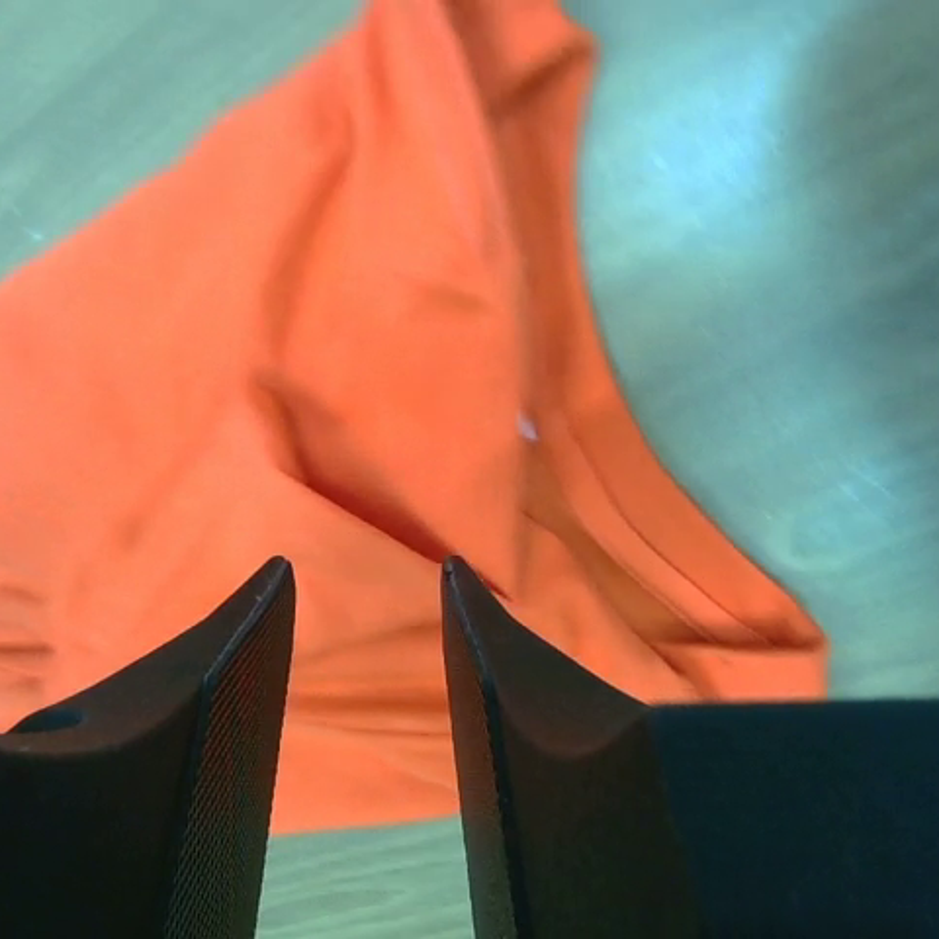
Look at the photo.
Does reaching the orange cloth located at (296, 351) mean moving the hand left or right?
left
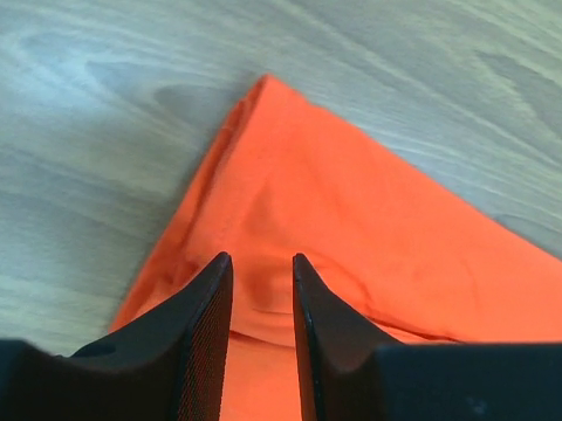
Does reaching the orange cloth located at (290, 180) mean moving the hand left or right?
right
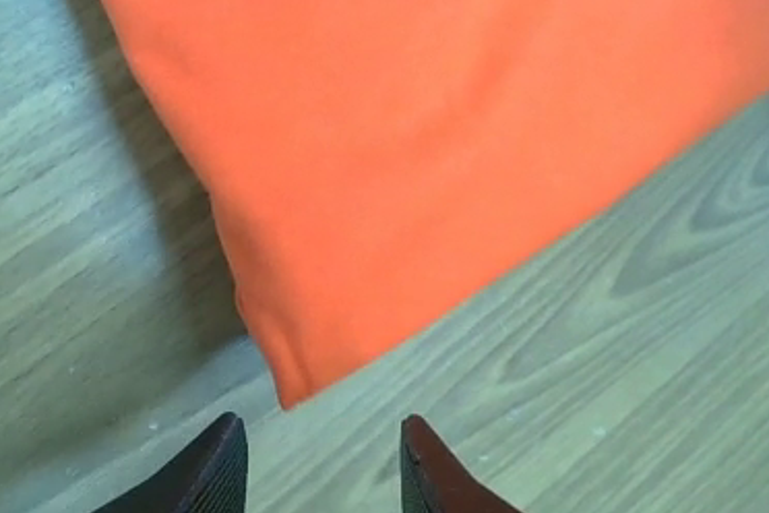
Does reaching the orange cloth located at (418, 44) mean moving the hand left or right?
right
